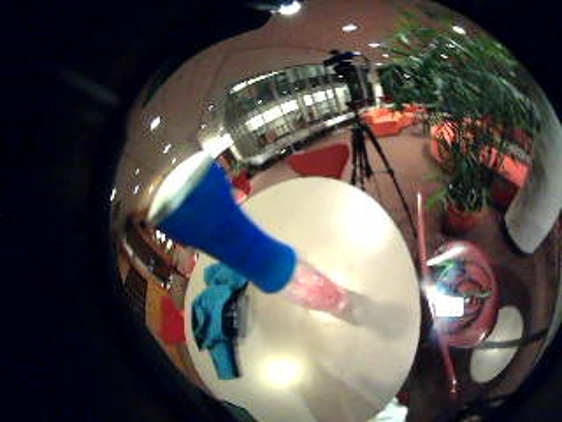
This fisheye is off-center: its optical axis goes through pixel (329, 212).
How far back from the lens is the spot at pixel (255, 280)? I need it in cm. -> Approximately 12.2 centimetres
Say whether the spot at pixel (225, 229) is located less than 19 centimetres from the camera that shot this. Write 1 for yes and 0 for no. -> 1
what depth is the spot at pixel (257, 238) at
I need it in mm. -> Approximately 116 millimetres
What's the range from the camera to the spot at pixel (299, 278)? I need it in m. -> Approximately 0.146 metres
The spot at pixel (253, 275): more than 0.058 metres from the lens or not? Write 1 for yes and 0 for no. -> 1
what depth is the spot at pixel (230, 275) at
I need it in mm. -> Approximately 294 millimetres
